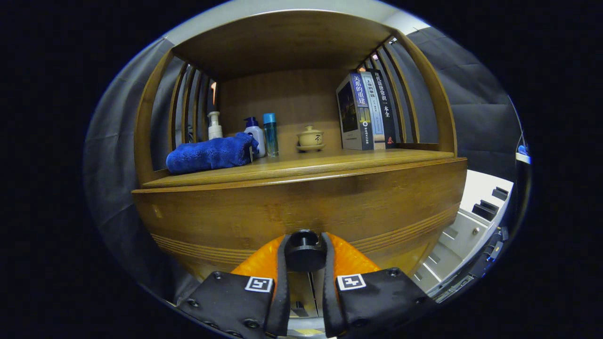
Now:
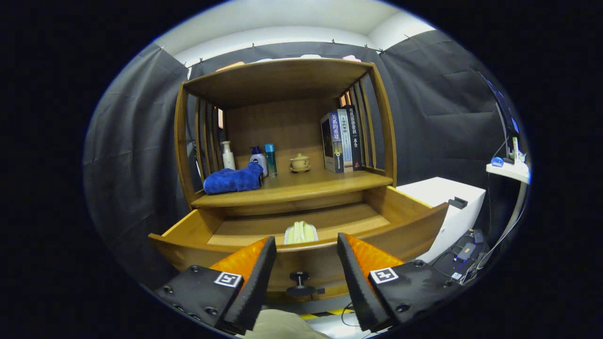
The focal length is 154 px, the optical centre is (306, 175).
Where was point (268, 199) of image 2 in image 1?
[250, 176]
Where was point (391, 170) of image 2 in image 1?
[450, 140]
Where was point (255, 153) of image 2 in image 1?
[250, 126]
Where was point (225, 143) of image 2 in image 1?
[213, 114]
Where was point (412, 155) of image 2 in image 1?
hidden
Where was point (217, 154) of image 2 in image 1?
[201, 127]
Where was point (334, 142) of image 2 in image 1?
[359, 107]
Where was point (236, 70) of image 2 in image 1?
[234, 23]
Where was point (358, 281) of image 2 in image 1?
on the gripper
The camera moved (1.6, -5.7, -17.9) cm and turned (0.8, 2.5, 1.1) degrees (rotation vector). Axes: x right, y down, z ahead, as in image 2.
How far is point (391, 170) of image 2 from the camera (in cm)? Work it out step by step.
Same point in image 1: (450, 140)
Lens distortion: too large to triangulate
Depth ≈ 36.2 cm
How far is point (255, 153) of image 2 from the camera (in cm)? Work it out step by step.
Same point in image 1: (250, 126)
Lens distortion: too large to triangulate
Depth ≈ 59.0 cm
